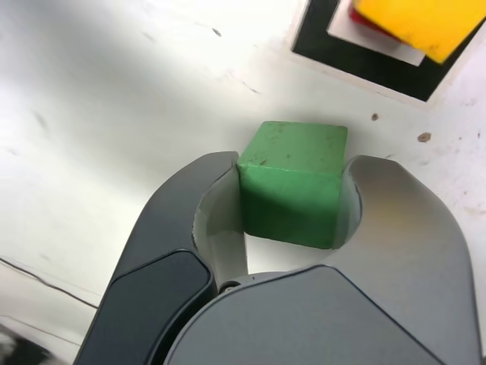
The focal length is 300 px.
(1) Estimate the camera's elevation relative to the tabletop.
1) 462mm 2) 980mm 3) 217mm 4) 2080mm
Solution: 3
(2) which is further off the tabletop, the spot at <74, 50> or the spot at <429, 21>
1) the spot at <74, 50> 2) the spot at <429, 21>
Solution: 2
